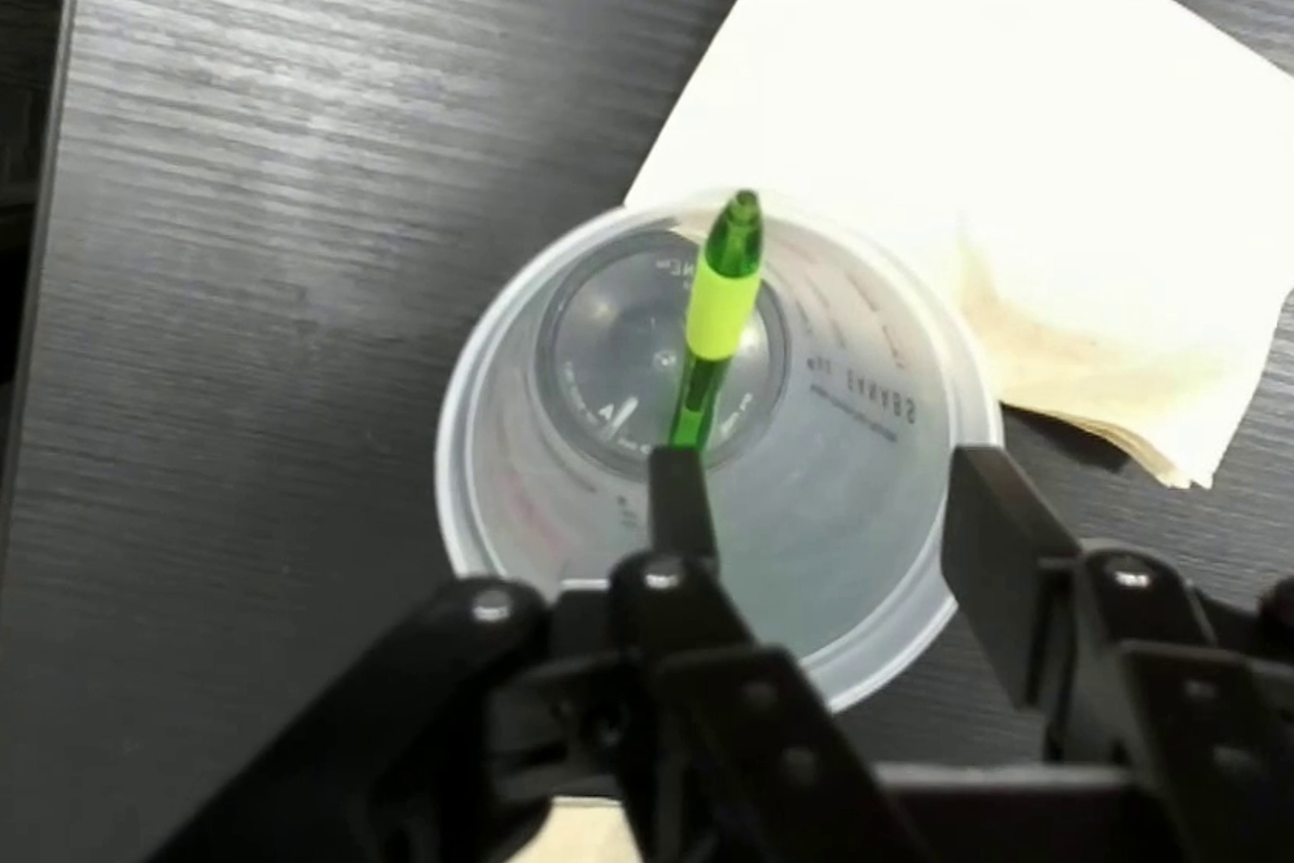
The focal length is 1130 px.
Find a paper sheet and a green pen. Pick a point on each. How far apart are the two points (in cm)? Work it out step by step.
Paper sheet: pixel (956, 85), depth ~ 27.8 cm
Green pen: pixel (728, 255), depth ~ 17.5 cm
Offset in the image plane ~ 8.5 cm
Depth offset = 27.8 - 17.5 = 10.3 cm
Straight-line distance = sqrt(offset in the image plane**2 + depth offset**2) = sqrt(8.5**2 + 10.3**2) = 13.4 cm
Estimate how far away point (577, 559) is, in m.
0.225
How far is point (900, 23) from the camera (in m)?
0.274
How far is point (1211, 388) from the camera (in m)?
0.282
